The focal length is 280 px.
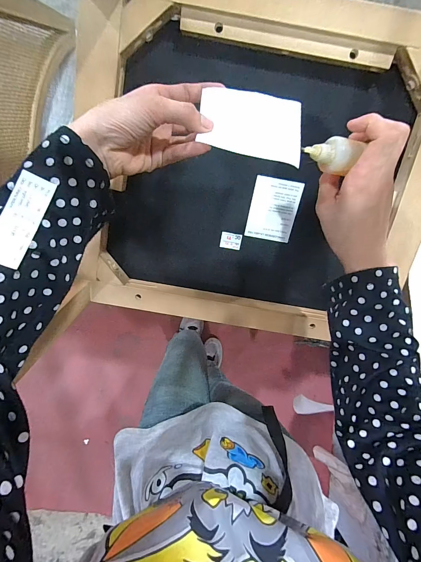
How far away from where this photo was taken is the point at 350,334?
311 mm

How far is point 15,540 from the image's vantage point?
0.149m

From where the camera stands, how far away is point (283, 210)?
16.76 inches

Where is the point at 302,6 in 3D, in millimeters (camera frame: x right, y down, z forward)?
(102, -306, 314)

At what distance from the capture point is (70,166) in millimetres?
240

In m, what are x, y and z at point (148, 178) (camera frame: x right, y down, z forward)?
(-0.092, -0.153, 0.417)

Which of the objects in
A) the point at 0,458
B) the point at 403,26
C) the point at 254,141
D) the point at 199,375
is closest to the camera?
the point at 0,458

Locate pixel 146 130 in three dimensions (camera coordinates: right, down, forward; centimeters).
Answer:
(-5.7, -13.4, 25.0)

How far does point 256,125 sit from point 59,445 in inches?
55.75

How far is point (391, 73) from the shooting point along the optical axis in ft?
1.134

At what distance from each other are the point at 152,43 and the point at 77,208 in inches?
9.78

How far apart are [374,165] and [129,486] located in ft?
1.719

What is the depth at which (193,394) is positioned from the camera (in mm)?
618

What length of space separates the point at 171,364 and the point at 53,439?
884mm

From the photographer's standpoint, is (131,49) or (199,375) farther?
(199,375)

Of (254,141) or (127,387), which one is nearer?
(254,141)

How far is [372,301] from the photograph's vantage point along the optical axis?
29.4 cm

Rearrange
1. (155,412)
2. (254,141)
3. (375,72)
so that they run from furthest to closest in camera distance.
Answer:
(155,412) > (375,72) > (254,141)

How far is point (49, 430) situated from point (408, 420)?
1350mm

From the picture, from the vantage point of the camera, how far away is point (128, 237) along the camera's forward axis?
457 mm

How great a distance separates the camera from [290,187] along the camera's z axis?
0.410 m

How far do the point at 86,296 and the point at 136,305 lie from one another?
7.9 centimetres

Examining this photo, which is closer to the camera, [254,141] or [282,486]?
[254,141]
